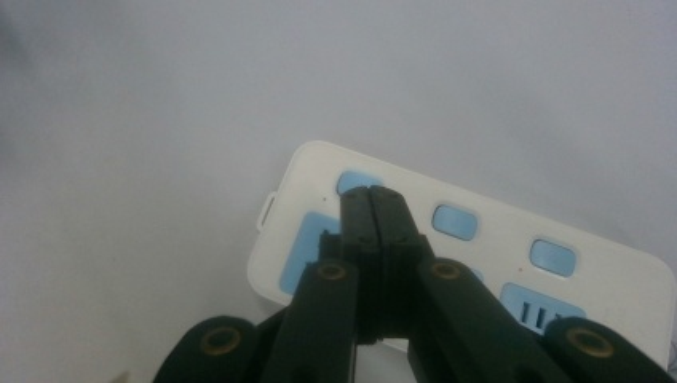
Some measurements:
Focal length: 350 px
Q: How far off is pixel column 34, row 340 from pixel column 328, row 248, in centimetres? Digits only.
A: 16.3
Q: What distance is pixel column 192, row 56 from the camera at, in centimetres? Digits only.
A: 19.5
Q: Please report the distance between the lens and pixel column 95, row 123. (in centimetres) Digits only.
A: 18.5
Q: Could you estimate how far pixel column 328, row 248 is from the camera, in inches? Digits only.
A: 3.6
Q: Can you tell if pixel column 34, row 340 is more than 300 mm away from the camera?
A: no
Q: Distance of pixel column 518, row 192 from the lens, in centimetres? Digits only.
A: 17.8
